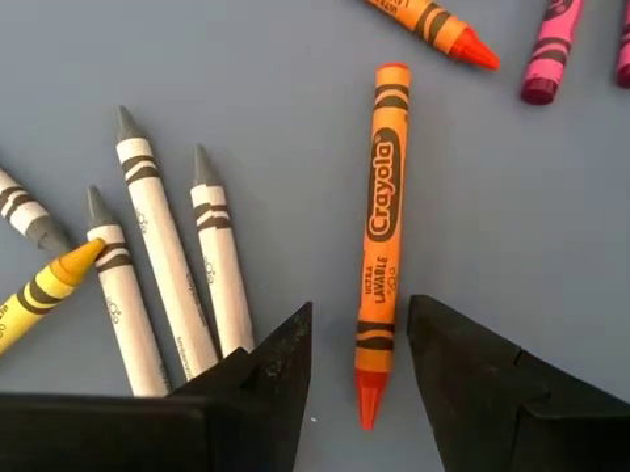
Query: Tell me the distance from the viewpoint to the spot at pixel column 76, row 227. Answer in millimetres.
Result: 116 millimetres
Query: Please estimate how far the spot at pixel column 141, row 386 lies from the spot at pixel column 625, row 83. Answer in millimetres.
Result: 146 millimetres
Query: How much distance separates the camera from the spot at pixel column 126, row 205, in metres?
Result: 0.116 metres
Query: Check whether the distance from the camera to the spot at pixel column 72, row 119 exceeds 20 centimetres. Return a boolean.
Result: False
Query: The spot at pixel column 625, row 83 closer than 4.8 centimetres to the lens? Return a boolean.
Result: False
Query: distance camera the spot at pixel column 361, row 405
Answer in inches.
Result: 4.0 inches
